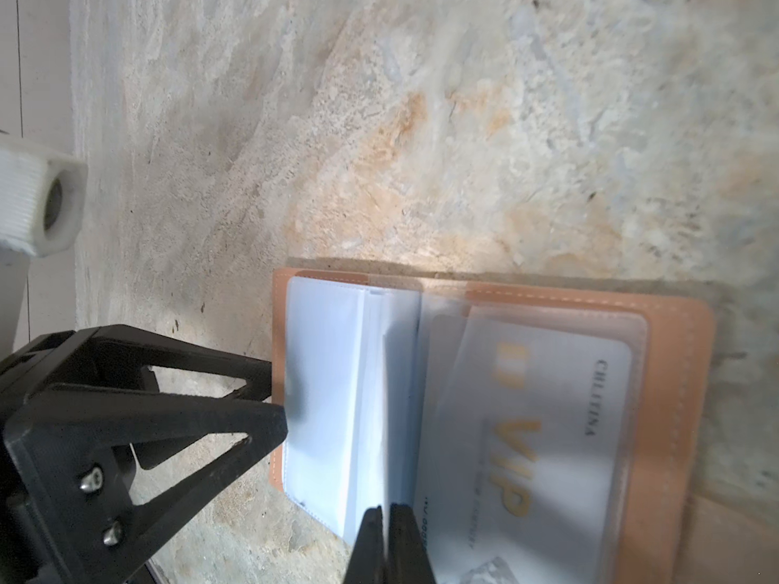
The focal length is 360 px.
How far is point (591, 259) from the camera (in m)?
0.095
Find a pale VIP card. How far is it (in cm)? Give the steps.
Position in the image: (524, 400)
Edges: (419, 461), (612, 483)
Size in the image = sqrt((612 - 419)^2 + (483 - 461)^2) = 194 px
Actual size ≈ 5.7 cm
Depth = focal length * actual size / size in the image = 360 * 5.7 / 194 = 10.6 cm
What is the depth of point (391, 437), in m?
0.125
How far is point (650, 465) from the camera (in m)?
0.084
